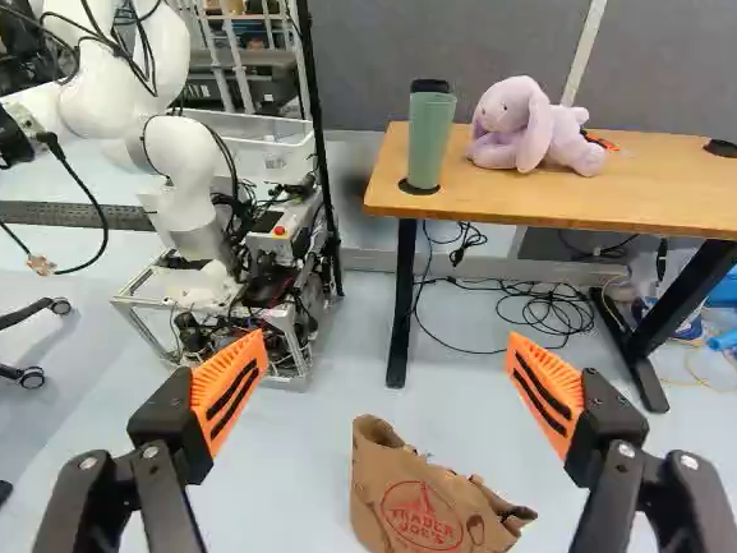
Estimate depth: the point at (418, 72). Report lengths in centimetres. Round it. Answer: 98
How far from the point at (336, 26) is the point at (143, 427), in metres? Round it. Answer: 1.18
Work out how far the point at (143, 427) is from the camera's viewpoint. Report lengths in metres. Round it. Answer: 0.11
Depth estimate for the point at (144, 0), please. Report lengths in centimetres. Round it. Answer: 54
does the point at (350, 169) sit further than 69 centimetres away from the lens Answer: Yes.
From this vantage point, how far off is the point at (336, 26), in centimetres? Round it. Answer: 95
